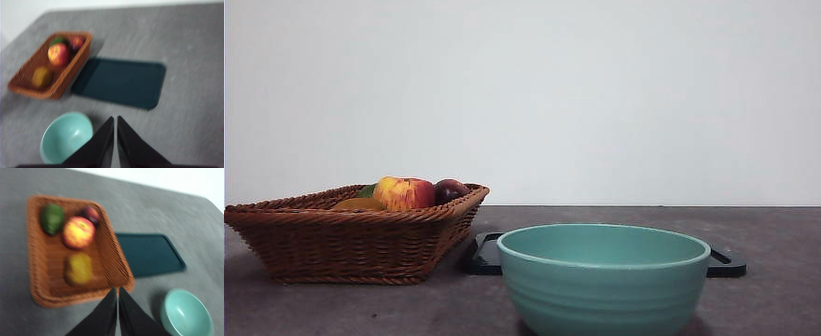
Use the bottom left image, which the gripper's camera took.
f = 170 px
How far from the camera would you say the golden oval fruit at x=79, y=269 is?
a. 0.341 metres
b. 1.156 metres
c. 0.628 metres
a

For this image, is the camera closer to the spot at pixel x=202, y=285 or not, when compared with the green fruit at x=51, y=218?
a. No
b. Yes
a

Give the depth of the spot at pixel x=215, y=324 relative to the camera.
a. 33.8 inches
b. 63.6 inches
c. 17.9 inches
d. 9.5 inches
c

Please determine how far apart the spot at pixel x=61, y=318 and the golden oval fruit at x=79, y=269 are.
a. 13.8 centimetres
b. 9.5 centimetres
b

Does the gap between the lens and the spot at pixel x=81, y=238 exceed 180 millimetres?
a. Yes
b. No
a

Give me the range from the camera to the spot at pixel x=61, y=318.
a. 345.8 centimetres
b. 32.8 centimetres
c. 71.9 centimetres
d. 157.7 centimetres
b

